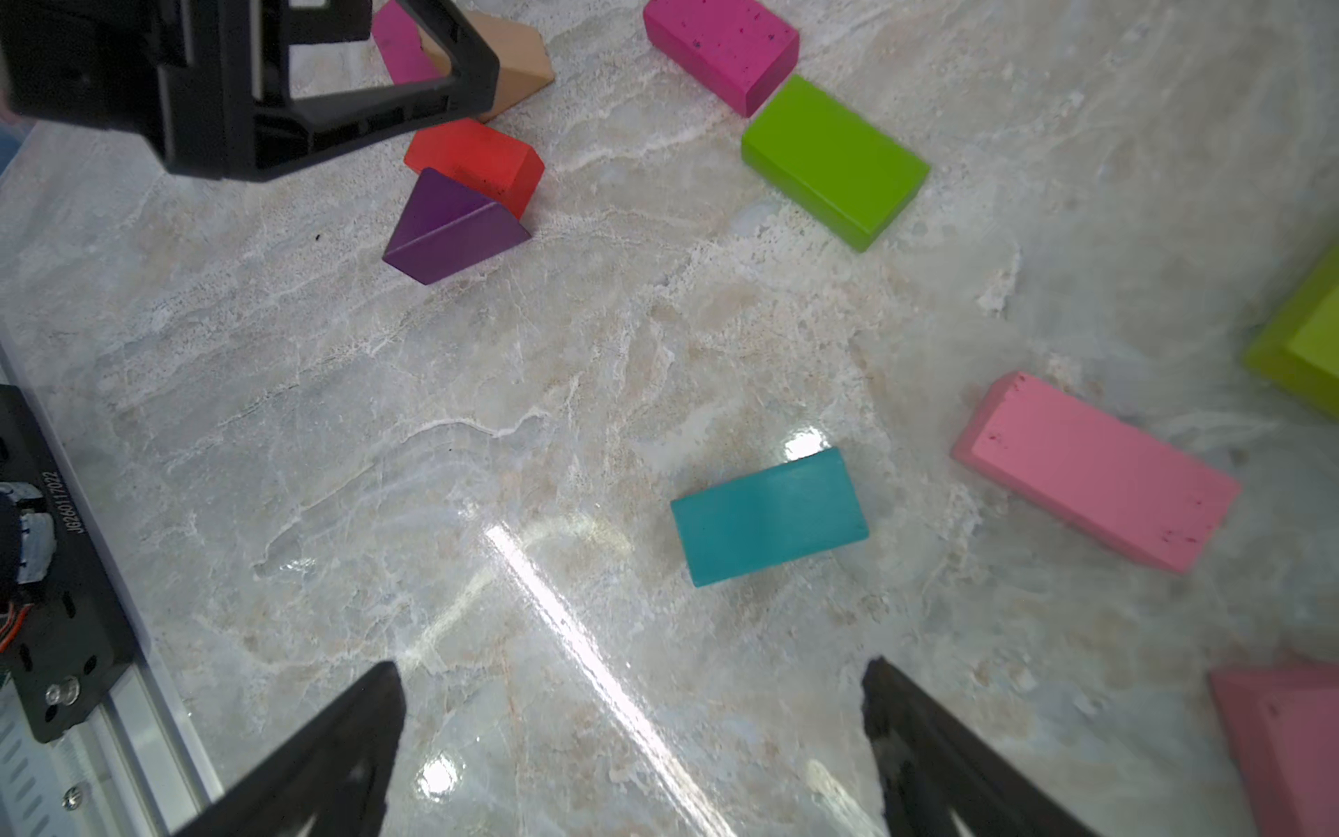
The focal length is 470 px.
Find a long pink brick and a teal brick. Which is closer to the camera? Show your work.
Long pink brick: at (1095, 471), depth ≈ 14.1 cm
Teal brick: at (767, 516), depth ≈ 16.2 cm
Comparison: 14.1 < 16.2
Closer: long pink brick
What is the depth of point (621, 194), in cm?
20.3
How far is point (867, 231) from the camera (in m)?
0.16
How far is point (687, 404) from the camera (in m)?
0.19
